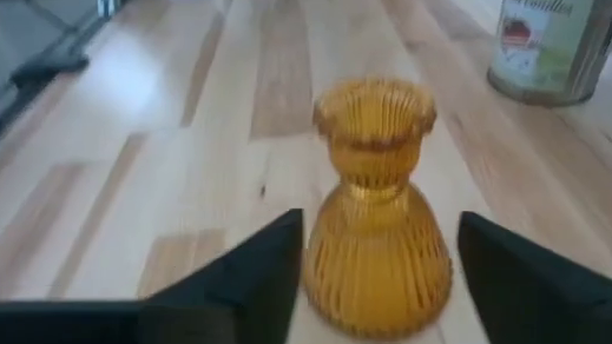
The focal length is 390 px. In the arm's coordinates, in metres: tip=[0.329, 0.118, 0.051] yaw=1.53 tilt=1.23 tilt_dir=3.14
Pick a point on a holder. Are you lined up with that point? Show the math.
Holder: pixel (375, 224)
Going straight down, the gripper lands at: (388, 312)
Gap right in the image ≈ -0.003 m
Gap up in the image ≈ 0.014 m
Image right, in the arm's axes = (cos(yaw), sin(yaw)) = (cos(1.53), sin(1.53)) = (0.041, 0.999)
Image up, in the arm's axes = (-sin(yaw), cos(yaw)) = (-0.999, 0.041)
Move = gap right * image right + gap up * image up = -0.003 * (0.041, 0.999) + 0.014 * (-0.999, 0.041) = (-0.014, -0.002) m
New position = tip + move = (0.329, 0.118) + (-0.014, -0.002) = (0.315, 0.116) m
Length of the move = sqrt((-0.014)^2 + (-0.002)^2) = 0.014 m
Lined up (within 0.02 m)? 0.014 < 0.02, so yes
